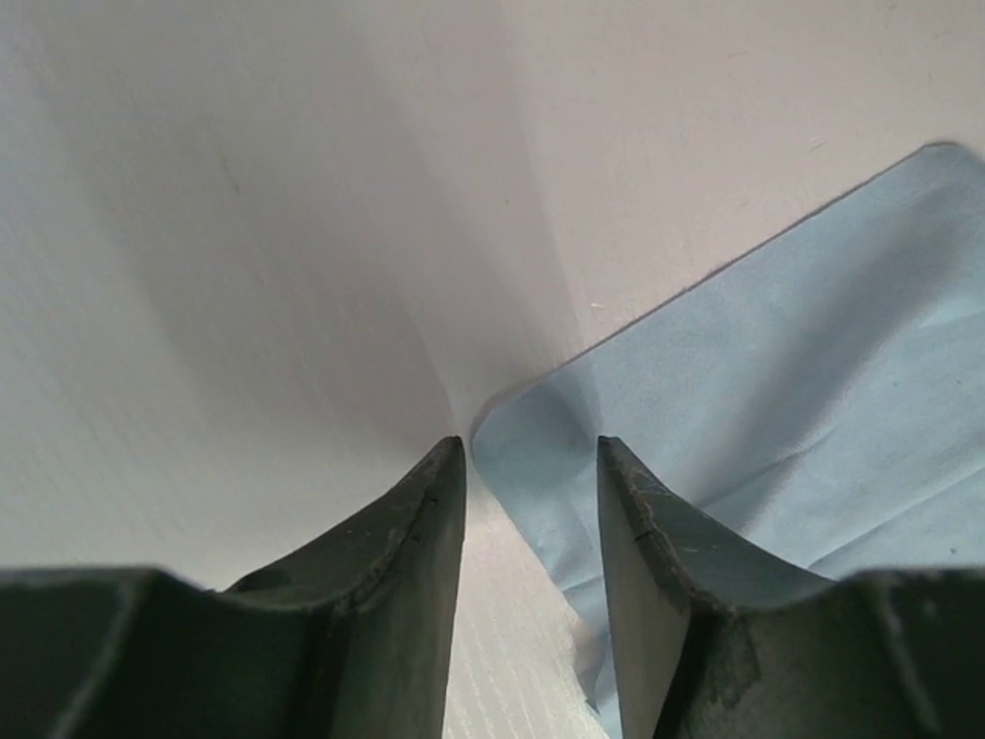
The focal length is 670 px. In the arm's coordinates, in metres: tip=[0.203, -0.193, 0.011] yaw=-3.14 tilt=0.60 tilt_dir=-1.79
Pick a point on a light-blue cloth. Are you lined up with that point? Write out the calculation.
Light-blue cloth: at (804, 391)
Spot straight below the gripper: (526, 443)
Gap right in the picture ≈ 0.068 m
Gap up in the picture ≈ 0.009 m
Picture right, in the arm's axes = (cos(yaw), sin(yaw)) = (cos(-3.14), sin(-3.14)) = (-1.000, -0.002)
Picture up, in the arm's axes = (-sin(yaw), cos(yaw)) = (0.002, -1.000)
Move = gap right × picture right + gap up × picture up = 0.068 × (-1.000, -0.002) + 0.009 × (0.002, -1.000) = (-0.068, -0.009) m
Goal = tip + move = (0.203, -0.193) + (-0.068, -0.009) = (0.135, -0.202) m
Length of the move = √((-0.068)² + (-0.009)²) = 0.069 m
Lined up (within 0.02 m)? 0.069 ≥ 0.02, so no
